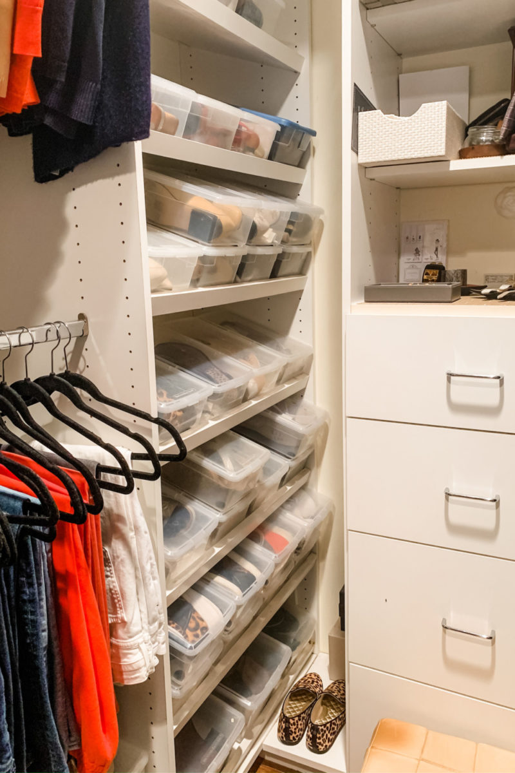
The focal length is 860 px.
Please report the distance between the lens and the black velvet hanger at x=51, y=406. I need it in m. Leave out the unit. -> 1.686
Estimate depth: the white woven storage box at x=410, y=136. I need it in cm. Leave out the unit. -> 209.2
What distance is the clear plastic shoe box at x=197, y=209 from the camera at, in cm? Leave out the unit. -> 198.5
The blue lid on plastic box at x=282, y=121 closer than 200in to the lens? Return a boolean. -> true
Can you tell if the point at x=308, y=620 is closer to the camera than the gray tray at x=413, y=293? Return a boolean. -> false
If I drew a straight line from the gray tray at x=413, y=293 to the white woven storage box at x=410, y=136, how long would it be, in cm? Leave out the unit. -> 39.4
